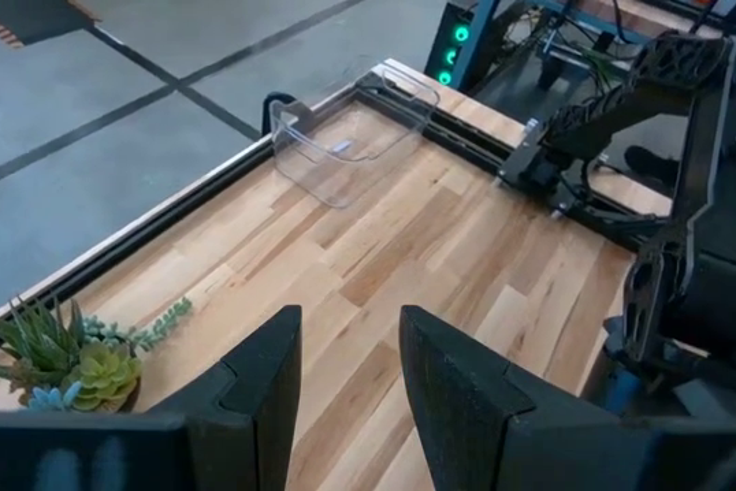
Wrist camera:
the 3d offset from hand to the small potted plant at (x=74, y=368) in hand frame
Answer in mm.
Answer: 234 mm to the left, 186 mm down, 246 mm forward.
